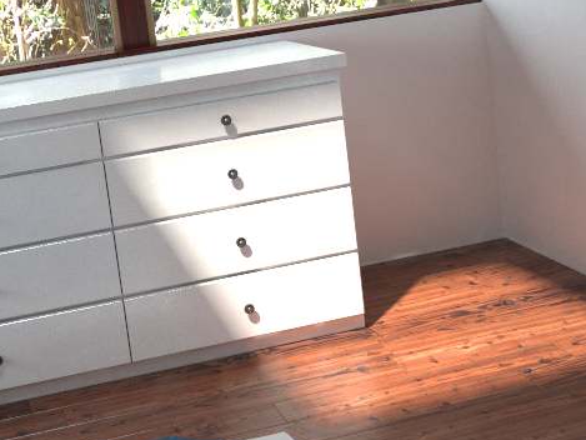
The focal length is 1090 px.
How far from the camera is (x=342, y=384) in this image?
10.4ft

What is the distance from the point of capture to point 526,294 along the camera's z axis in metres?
3.72

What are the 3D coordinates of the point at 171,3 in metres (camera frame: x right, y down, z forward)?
(-0.43, -0.77, 3.81)

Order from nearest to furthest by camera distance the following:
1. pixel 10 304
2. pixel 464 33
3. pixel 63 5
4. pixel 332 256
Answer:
1. pixel 10 304
2. pixel 332 256
3. pixel 63 5
4. pixel 464 33

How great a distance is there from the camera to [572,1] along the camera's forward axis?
3.56m

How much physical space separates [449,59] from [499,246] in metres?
0.72

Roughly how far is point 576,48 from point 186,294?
4.85 ft

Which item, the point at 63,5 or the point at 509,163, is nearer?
the point at 63,5

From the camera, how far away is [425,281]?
155 inches

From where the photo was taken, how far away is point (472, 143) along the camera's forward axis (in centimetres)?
419

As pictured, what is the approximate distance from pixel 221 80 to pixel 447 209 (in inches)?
52.6

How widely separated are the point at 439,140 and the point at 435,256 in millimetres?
431

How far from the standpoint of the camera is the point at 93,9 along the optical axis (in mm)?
3724

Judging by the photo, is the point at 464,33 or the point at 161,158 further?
the point at 464,33

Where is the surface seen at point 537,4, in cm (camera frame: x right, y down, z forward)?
(82, -73, 375)

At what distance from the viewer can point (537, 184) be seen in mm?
4009

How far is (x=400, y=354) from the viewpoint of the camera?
132 inches

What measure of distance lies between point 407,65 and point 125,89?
1304 millimetres

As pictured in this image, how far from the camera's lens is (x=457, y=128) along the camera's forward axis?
4.15 m

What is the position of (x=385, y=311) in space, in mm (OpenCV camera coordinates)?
(295, 293, 3684)

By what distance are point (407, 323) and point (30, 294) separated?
3.93 ft

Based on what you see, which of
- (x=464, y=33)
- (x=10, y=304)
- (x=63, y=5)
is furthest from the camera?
(x=464, y=33)

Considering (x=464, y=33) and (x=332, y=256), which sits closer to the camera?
(x=332, y=256)
